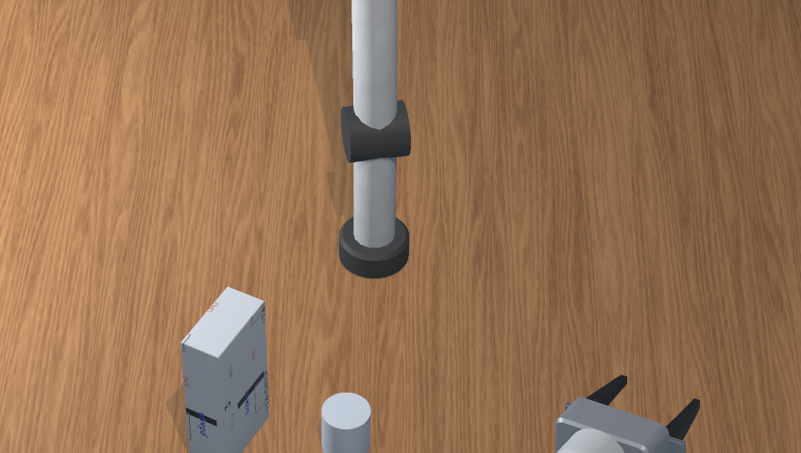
Q1. What's the distance from my viewpoint to the box at x=226, y=375?
[a] 3.67m [b] 2.06m
A1. [b] 2.06m

Q2. How far is pixel x=22, y=87 from me, looking through this camera?
[a] 1.26m [b] 5.27m [c] 10.80m [d] 2.58m
A2. [d] 2.58m

Q3. camera to the cylinder at x=346, y=424 distance pls
[a] 1.01m [b] 0.48m [c] 2.13m [d] 0.23m
A3. [c] 2.13m

